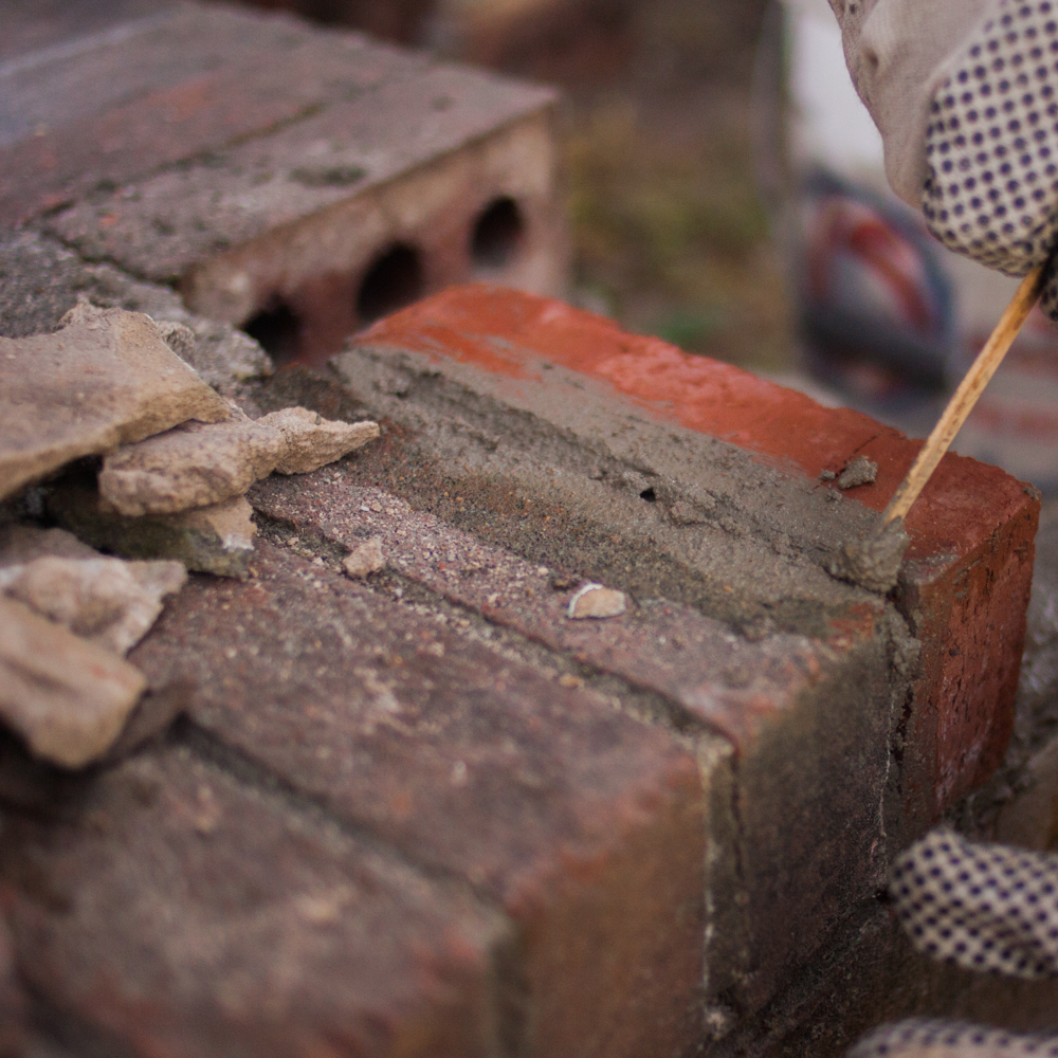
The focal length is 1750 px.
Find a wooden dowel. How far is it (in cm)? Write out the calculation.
Location: (966, 397)
Opposite edges: (883, 524), (1042, 267)
Apparent span = sqrt((1042 - 883)**2 + (524 - 267)**2) = 302 px
Real span ~ 7.5 cm
Distance from the camera = focal length * real span / apparent span = 1750 * 7.5 / 302 = 43.5 cm
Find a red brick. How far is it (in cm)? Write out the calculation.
Location: (805, 443)
Opposite edges: (477, 286), (1020, 652)
Apparent span = sqrt((1020 - 477)**2 + (652 - 286)**2) = 655 px
Real span ~ 17.4 cm
Distance from the camera = focal length * real span / apparent span = 1750 * 17.4 / 655 = 46.5 cm
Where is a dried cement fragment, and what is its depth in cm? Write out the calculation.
Location: (221, 459)
Opposite edges: (101, 488), (377, 424)
Apparent span = sqrt((377 - 101)**2 + (488 - 424)**2) = 283 px
Real span ~ 6.9 cm
Distance from the camera = focal length * real span / apparent span = 1750 * 6.9 / 283 = 42.7 cm
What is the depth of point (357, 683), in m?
0.390
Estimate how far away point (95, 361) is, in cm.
42.8
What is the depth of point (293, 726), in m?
0.378
